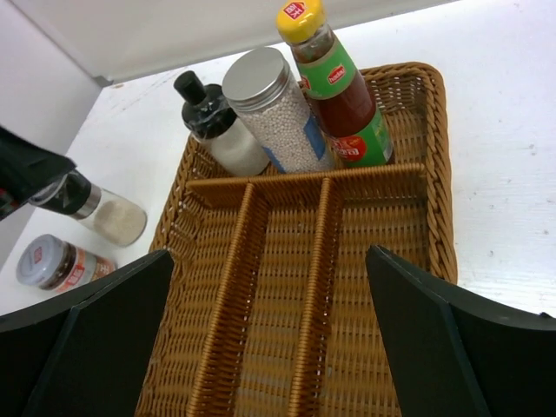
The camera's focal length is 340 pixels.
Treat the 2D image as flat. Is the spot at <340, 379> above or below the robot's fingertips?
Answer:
below
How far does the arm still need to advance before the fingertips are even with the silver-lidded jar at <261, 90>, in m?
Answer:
around 0.157 m
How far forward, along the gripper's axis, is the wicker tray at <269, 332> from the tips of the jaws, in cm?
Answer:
around 4.1 cm
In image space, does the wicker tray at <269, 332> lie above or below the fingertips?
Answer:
below
